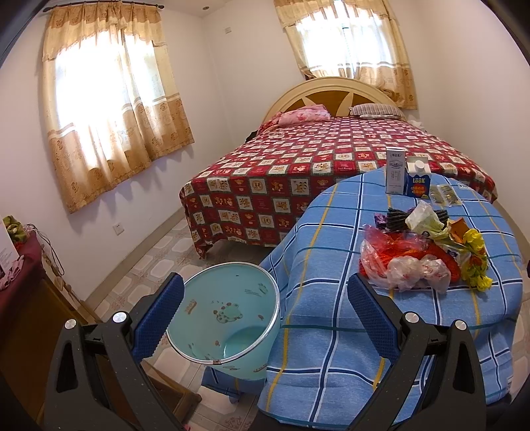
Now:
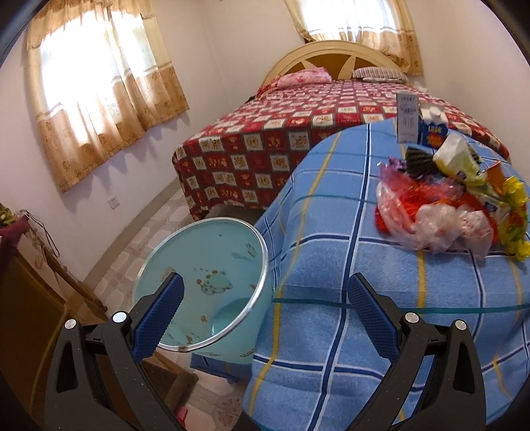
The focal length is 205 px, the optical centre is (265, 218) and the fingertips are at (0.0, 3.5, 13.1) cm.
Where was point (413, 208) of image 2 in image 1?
[388, 258]
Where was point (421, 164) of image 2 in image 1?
[398, 222]
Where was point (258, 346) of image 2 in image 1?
[270, 360]
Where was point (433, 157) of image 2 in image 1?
[405, 220]
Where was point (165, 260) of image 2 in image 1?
[189, 295]
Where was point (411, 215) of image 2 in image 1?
[385, 264]
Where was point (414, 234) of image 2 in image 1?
[386, 279]
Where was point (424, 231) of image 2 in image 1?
[393, 276]
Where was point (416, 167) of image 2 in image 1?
[395, 224]
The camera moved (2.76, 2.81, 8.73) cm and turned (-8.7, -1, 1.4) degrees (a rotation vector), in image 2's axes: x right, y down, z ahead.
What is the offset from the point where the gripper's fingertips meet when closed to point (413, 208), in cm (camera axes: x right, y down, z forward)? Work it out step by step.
In image 1: (388, 258)
Lens distortion: too large to triangulate
Depth ≈ 18.9 cm
Right of the camera ≈ 17.0 cm
Down from the camera ≈ -1.2 cm
Offset = (right, down, depth) - fingertips = (17.0, -1.2, 18.9) - (0.0, 3.5, 13.1) = (17.0, -4.7, 5.8) cm
If I closed now, would that point be between the fingertips? no
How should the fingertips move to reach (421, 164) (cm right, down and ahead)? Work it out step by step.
In image 1: (398, 222)
Lens distortion: too large to triangulate
Depth ≈ 21.1 cm
Right of the camera ≈ 21.3 cm
Down from the camera ≈ -7.2 cm
Offset = (right, down, depth) - fingertips = (21.3, -7.2, 21.1) - (0.0, 3.5, 13.1) = (21.3, -10.7, 8.0) cm
If I closed now, would that point be between the fingertips? no
